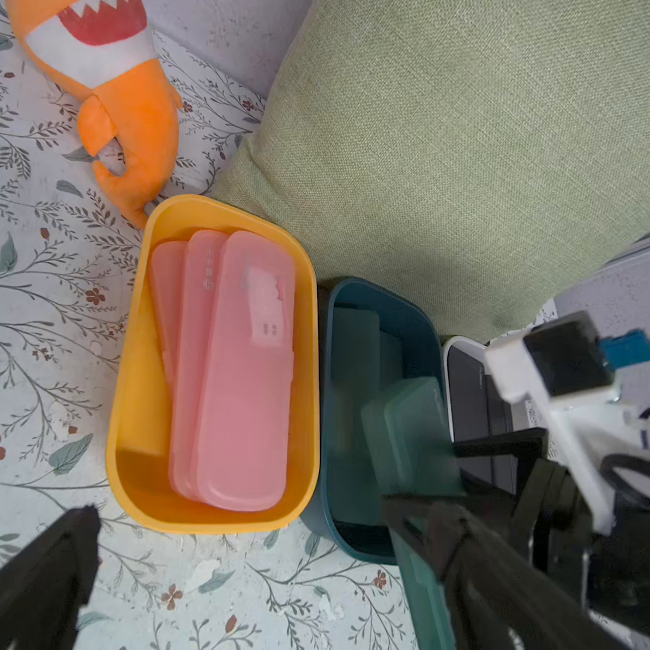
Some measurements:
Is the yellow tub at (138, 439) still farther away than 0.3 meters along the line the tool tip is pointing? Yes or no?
No

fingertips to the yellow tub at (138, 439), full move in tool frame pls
10.7 centimeters left / 12.1 centimeters down / 15.5 centimeters forward

